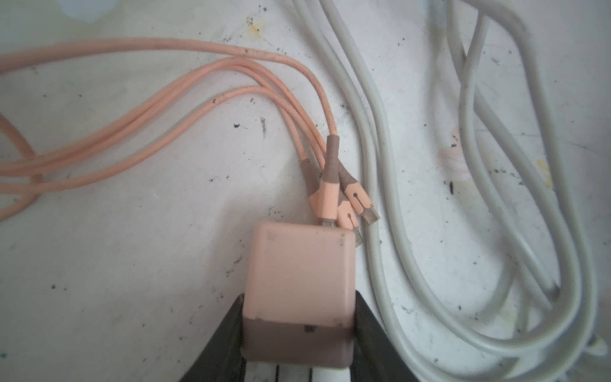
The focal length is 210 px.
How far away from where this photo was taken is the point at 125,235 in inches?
3.86

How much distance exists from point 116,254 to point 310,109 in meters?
0.116

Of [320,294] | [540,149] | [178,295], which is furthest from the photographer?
[540,149]

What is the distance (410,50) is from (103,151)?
18.8 cm

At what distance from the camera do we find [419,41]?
0.147m

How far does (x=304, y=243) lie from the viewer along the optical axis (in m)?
0.080

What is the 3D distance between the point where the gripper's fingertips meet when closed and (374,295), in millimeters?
42

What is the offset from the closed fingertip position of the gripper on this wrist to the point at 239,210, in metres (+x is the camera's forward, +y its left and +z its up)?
(0.013, 0.028, 0.038)

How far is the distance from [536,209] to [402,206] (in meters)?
0.091

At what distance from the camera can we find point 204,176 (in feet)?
0.355

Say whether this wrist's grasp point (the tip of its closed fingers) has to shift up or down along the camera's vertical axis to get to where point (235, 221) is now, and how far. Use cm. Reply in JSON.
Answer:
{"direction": "up", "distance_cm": 3.3}

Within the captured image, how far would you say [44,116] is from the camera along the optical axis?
103 millimetres

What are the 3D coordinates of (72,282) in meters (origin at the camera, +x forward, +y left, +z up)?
(0.091, 0.096, -0.040)

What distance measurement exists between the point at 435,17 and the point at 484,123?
0.081m

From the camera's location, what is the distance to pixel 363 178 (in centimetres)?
12.1

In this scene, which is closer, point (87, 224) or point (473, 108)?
point (87, 224)

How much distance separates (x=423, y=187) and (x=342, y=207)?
0.178 ft

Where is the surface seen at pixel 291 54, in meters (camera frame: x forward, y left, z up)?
(0.130, 0.004, 0.073)

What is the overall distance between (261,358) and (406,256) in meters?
0.082

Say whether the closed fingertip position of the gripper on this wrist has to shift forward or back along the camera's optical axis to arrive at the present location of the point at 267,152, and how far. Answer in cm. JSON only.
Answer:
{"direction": "forward", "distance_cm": 2.1}

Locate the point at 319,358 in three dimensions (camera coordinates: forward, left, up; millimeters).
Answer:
(72, -7, -55)

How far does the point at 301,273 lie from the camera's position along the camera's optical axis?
7.7cm

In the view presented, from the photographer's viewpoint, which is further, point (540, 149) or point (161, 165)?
point (540, 149)

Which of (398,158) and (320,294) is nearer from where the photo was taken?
(320,294)

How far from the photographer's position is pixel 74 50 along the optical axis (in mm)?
112

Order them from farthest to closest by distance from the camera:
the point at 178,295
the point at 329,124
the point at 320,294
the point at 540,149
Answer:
the point at 540,149, the point at 329,124, the point at 178,295, the point at 320,294

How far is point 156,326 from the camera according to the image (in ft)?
0.304
